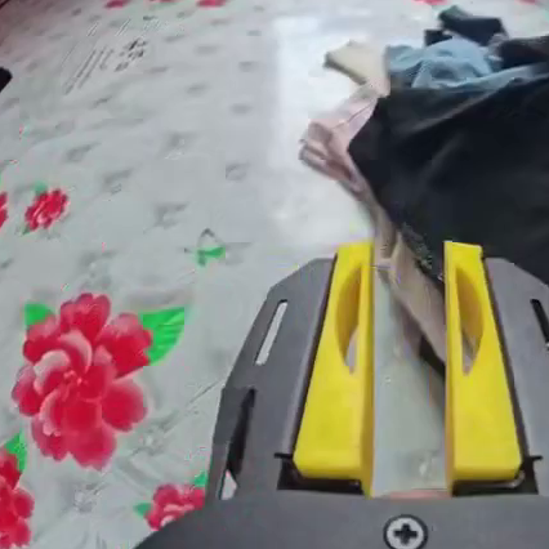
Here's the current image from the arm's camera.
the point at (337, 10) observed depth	82.4 cm.
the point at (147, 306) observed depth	48.2 cm.
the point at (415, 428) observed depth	38.3 cm.
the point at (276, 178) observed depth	56.1 cm.
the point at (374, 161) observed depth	49.6 cm.
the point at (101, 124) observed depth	66.3 cm.
